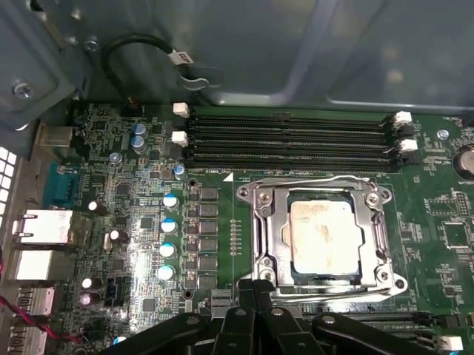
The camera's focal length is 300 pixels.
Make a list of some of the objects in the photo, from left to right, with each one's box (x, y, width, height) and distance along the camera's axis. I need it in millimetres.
1. metal screw: [13, 82, 21, 18]; 121 mm
2. green motherboard: [63, 104, 411, 250]; 169 mm
3. metal screw: [70, 8, 12, 13]; 131 mm
4. silver cylindrical capacitor: [79, 292, 22, 15]; 151 mm
5. silver cylindrical capacitor: [81, 277, 21, 13]; 152 mm
6. metal screw: [83, 36, 17, 17]; 148 mm
7. silver cylindrical capacitor: [88, 201, 19, 15]; 167 mm
8. black cable: [101, 34, 88, 69]; 147 mm
9. silver cylindrical capacitor: [109, 152, 13, 13]; 185 mm
10. silver cylindrical capacitor: [110, 229, 19, 14]; 162 mm
11. silver cylindrical capacitor: [132, 123, 16, 15]; 186 mm
12. silver cylindrical capacitor: [157, 265, 19, 16]; 161 mm
13. silver cylindrical capacitor: [159, 242, 17, 16]; 164 mm
14. silver cylindrical capacitor: [162, 194, 17, 16]; 172 mm
15. silver cylindrical capacitor: [173, 163, 13, 17]; 179 mm
16. metal screw: [321, 316, 15, 9]; 110 mm
17. metal screw: [367, 193, 12, 13]; 186 mm
18. metal screw: [437, 129, 13, 11]; 210 mm

